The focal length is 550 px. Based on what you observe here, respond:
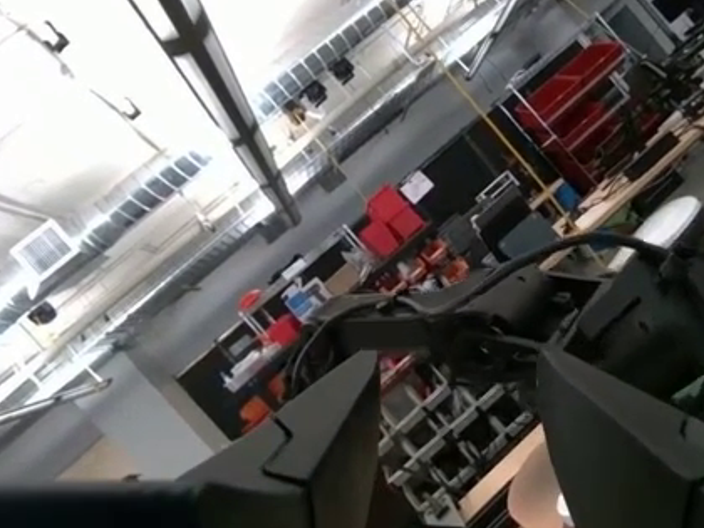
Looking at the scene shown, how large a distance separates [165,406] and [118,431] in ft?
1.504

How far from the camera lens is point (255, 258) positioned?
5057 millimetres

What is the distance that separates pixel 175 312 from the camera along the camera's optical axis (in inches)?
199.24

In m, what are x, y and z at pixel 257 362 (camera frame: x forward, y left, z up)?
(2.652, 0.447, -0.477)

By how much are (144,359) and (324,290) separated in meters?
3.259

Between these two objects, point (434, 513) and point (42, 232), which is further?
point (42, 232)

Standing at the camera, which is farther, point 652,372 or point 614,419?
point 652,372

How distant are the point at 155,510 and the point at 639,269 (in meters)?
0.269

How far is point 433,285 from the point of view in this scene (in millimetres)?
2334

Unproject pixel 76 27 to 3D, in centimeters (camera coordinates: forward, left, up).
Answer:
(294.2, 140.0, 120.8)

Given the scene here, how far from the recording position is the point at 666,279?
0.817ft

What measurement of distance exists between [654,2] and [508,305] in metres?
5.594

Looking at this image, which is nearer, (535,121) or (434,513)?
(434,513)

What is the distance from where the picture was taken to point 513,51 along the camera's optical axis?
4996 mm

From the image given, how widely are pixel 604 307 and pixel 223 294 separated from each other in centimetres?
495.2

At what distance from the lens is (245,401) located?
2.779 meters

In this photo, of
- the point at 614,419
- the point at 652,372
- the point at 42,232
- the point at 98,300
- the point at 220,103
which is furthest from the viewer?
the point at 98,300

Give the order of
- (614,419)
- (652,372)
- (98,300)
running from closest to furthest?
(614,419), (652,372), (98,300)

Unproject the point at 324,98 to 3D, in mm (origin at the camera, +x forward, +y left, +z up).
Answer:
(4756, 225, 1427)

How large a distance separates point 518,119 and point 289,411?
5297 millimetres

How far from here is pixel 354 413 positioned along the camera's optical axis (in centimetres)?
7.8

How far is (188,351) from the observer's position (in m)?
5.009

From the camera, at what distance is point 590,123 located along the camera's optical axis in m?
4.752
